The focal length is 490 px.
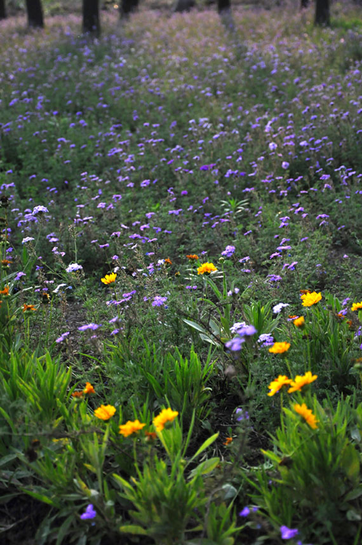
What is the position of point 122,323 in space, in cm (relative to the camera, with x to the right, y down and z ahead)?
(-34, 30, 291)

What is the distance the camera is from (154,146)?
21.7 feet

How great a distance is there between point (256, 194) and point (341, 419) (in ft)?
11.0

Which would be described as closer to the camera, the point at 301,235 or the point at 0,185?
the point at 301,235

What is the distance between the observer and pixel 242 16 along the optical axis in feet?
51.1

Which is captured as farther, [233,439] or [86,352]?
[86,352]

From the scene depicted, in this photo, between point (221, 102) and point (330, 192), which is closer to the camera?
point (330, 192)

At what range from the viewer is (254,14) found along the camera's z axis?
16094mm

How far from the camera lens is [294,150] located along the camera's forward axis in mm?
5832

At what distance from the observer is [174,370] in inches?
97.0

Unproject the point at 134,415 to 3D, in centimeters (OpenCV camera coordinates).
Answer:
(-21, 66, 225)

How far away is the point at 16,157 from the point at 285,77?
492 cm

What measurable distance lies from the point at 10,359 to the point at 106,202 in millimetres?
3225

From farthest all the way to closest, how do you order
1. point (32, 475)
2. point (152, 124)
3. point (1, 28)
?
point (1, 28)
point (152, 124)
point (32, 475)

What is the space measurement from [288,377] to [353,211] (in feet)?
7.79

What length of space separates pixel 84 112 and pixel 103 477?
775cm

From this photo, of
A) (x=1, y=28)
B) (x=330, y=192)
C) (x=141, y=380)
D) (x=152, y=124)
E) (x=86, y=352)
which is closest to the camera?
(x=141, y=380)

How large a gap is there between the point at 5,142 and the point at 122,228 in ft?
11.9

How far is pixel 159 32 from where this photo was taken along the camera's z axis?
14375 millimetres

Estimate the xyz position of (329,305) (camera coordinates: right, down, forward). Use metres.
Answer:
(0.85, 0.19, 2.81)

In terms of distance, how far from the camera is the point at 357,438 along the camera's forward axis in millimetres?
2059

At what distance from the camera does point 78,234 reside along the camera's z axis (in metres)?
4.42

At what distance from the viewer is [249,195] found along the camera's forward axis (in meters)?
5.41
